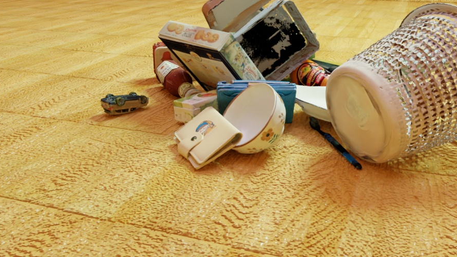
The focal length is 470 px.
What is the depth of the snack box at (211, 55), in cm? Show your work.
Edge pixels: (159, 32), (263, 78)
Actual span ~ 22.0 cm
Span in the image = sqrt((263 - 159)**2 + (78 - 32)**2) = 114 px
Depth = focal length * actual span / span in the image = 470 * 22.0 / 114 = 90.7 cm
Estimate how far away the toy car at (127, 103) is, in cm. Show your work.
Edge pixels: (101, 105), (148, 101)
Actual span ~ 9.0 cm
Span in the image = sqrt((148 - 101)**2 + (105 - 101)**2) = 47 px
Depth = focal length * actual span / span in the image = 470 * 9.0 / 47 = 90.0 cm
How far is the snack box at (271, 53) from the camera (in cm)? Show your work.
Edge pixels: (258, 69), (311, 31)
Actual span ~ 15.0 cm
Span in the image = sqrt((311 - 258)**2 + (69 - 31)**2) = 65 px
Depth = focal length * actual span / span in the image = 470 * 15.0 / 65 = 108.5 cm
